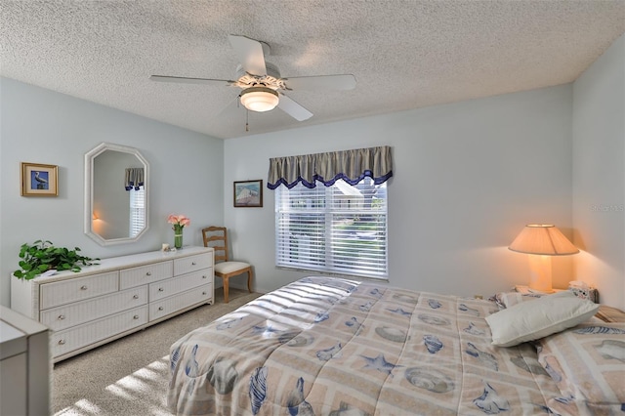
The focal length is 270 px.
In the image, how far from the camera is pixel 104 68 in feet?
7.36

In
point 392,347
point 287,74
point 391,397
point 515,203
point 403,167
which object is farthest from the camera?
point 403,167

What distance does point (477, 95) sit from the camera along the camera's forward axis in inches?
111

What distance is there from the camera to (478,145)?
2.92 meters

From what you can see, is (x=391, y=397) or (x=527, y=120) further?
(x=527, y=120)

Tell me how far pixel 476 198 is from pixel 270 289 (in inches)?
119

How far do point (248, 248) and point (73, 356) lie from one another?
232cm

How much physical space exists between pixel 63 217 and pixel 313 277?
2593 millimetres

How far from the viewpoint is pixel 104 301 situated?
2.59 m

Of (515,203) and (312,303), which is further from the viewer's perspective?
(515,203)

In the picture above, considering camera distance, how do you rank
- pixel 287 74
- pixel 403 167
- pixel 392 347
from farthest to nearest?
pixel 403 167 > pixel 287 74 > pixel 392 347

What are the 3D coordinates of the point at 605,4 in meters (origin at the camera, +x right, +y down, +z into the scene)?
(1.67, -1.16, 1.55)

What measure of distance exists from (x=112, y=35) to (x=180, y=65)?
45cm

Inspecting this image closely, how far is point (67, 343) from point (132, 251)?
1182mm

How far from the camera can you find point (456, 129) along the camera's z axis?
9.86 feet

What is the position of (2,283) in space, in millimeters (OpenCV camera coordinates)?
(-2704, 660, 2383)

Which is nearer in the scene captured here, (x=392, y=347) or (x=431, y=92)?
(x=392, y=347)

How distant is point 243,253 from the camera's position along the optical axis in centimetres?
440

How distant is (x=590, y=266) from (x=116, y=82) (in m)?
4.42

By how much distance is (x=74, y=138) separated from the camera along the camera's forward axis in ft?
9.27

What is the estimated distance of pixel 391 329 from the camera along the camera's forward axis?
5.34ft

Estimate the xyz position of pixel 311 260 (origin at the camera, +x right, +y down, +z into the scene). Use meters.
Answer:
(-0.02, 0.75, 3.91)

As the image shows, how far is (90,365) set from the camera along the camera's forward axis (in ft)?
7.58
